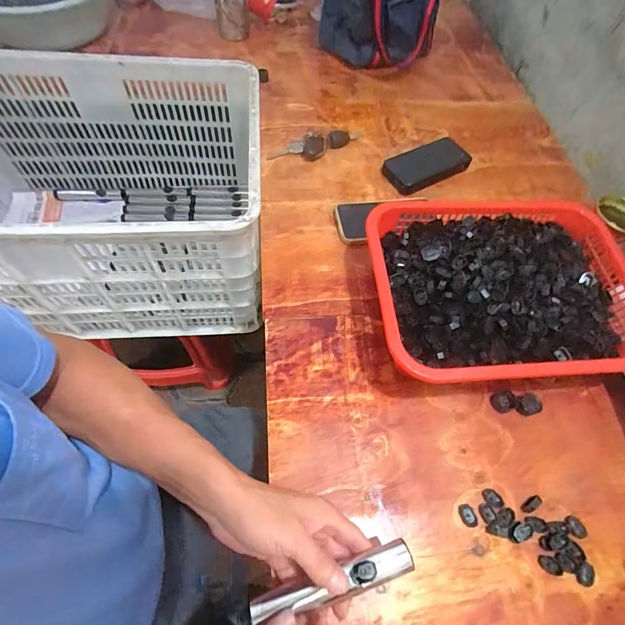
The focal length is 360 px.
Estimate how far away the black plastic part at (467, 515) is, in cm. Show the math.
Edge pixels: (462, 504), (474, 527)
Actual size: about 2.8 cm
Size in pixels = sqrt((474 - 462)^2 + (527 - 504)^2) = 26 px
Distance from the camera = focal length * actual size / size in pixels = 360 * 2.8 / 26 = 38.8 cm
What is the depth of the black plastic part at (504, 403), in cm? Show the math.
Edge pixels: (489, 401), (516, 401)
Actual size: about 3.3 cm
Size in pixels = 516 - 489 = 27 px
Distance from the camera = focal length * actual size / size in pixels = 360 * 3.3 / 27 = 44.0 cm
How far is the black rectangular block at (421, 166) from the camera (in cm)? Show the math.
Edge pixels: (388, 182), (464, 149)
Actual size: about 14.6 cm
Size in pixels = sqrt((464 - 388)^2 + (182 - 149)^2) = 83 px
Distance from the camera = focal length * actual size / size in pixels = 360 * 14.6 / 83 = 63.3 cm
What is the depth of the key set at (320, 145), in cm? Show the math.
Edge pixels: (266, 160), (362, 133)
Actual size: about 18.0 cm
Size in pixels = sqrt((362 - 266)^2 + (160 - 133)^2) = 100 px
Distance from the camera = focal length * actual size / size in pixels = 360 * 18.0 / 100 = 64.8 cm
